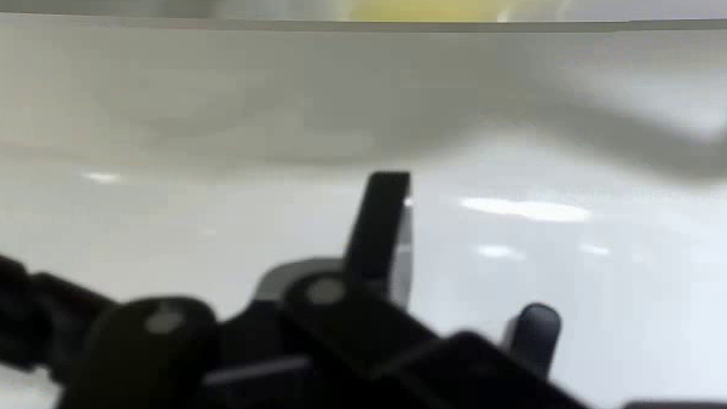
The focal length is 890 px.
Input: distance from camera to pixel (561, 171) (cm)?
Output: That's 18.8 cm.
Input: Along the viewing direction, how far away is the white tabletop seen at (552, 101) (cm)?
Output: The camera is 18.0 cm from the white tabletop seen at (552, 101).
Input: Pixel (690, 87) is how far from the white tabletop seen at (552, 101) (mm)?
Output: Approximately 28 mm.
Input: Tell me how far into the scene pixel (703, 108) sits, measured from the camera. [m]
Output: Pixel (703, 108) sits about 0.177 m away.
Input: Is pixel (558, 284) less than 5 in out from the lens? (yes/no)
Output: No.
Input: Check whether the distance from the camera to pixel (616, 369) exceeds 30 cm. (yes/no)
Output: No.
